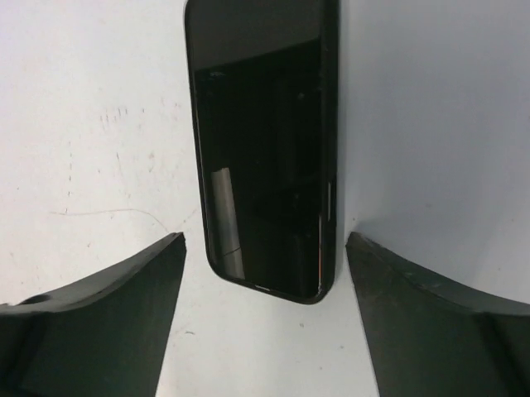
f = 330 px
(1) find the forward offset of the phone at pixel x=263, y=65 from the fingertips along the gripper's axis
Answer in millimeters. Tell me briefly.
Solution: About 56 mm, forward only.
(2) Sideways adjustment for the phone, in millimeters? Tell me briefly.
Solution: Something like 1 mm to the left.
